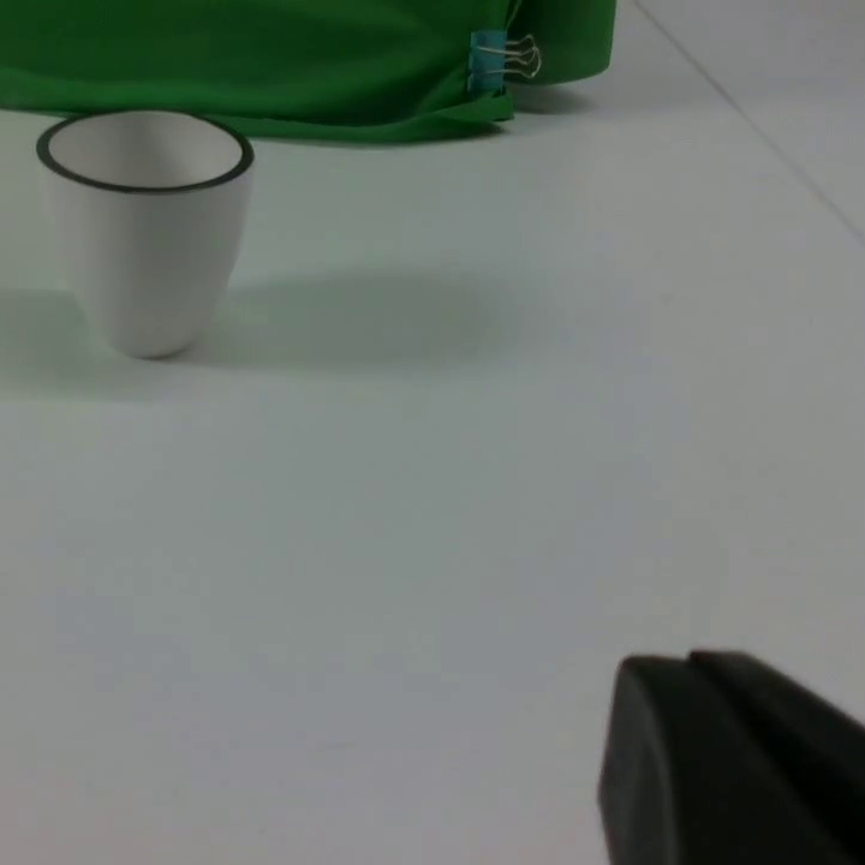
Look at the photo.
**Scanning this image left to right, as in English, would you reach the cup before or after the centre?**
before

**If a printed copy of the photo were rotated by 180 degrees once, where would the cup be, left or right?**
right

